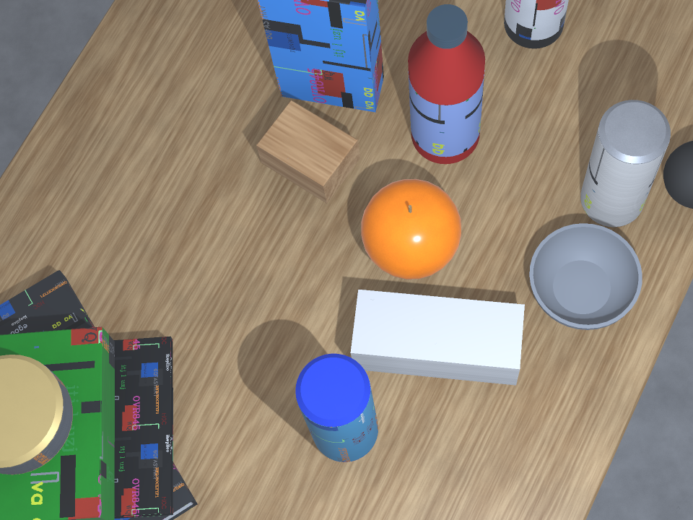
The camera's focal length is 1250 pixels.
(1) distance camera the can at (338, 406)
[m] Just the number.
Solution: 0.871
(2) camera to the spot at (134, 224) distance pls
[m] Just the number.
Solution: 1.076
(3) Between the can at (338, 406) and the block at (309, 151), what's the distance? [m] Just the number.
Solution: 0.263
(4) Find the distance between the spot at (203, 348) and the spot at (219, 417). [m] Just the number.
Solution: 0.061
(5) What's the straight distance from the spot at (177, 439) over to the spot at (398, 40)? [m] Just the number.
Solution: 0.405
(6) The spot at (321, 166) is how far from the spot at (134, 224)? [m] Just the number.
Solution: 0.173
(7) Find the distance between the block at (309, 151) and the camera. [m] Just the number.
Solution: 1.047
(8) What's the camera's distance to the spot at (219, 417)? [m] Just the number.
Solution: 1.012
